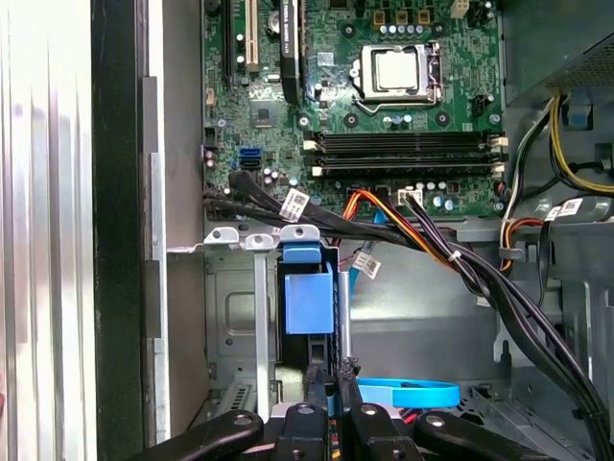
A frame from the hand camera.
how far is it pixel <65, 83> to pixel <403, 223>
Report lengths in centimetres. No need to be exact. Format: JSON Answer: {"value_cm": 31}
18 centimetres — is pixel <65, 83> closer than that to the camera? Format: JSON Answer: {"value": false}
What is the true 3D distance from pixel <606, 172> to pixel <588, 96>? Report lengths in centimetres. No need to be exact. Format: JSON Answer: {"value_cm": 7}
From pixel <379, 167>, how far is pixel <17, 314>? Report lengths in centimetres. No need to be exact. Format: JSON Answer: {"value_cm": 33}
